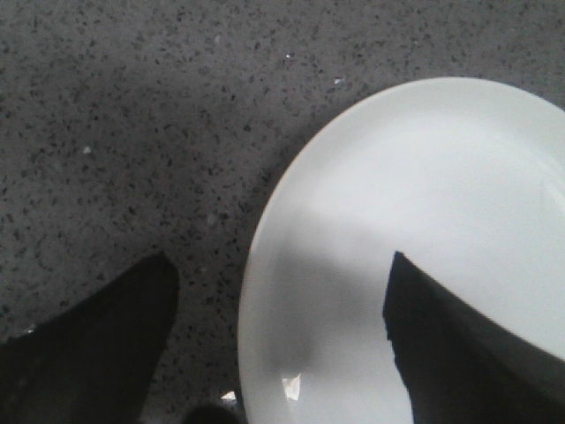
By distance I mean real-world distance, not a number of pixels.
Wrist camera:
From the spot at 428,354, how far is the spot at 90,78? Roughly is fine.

That's roughly 14 centimeters.

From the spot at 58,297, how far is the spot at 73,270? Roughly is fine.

That's roughly 1 centimeter.

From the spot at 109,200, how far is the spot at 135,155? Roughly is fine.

That's roughly 2 centimeters.

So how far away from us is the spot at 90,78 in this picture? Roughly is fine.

I'd estimate 16 centimeters.

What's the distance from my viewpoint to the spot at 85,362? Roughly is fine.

Somewhere near 8 centimeters.

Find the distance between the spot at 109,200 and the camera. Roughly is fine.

I'd say 15 centimeters.

